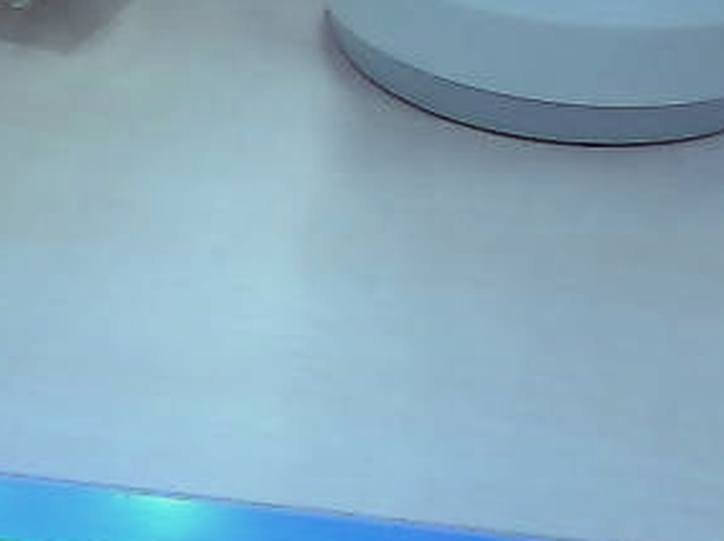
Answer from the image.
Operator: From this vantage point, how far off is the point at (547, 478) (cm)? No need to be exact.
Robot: About 30 cm.
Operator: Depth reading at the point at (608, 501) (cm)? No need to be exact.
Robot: 29 cm from the camera.
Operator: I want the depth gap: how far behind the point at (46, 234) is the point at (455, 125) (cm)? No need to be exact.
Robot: The point at (455, 125) is farther by 7 cm.
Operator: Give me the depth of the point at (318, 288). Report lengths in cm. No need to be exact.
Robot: Maybe 36 cm.
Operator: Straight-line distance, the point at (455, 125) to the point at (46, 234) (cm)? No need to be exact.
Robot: Around 16 cm, point to point.
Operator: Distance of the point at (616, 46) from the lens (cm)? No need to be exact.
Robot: It's roughly 41 cm from the lens.
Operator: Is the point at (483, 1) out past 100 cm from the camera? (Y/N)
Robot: N.
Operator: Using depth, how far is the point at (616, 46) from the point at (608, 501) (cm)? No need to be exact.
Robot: Best guess: 18 cm.
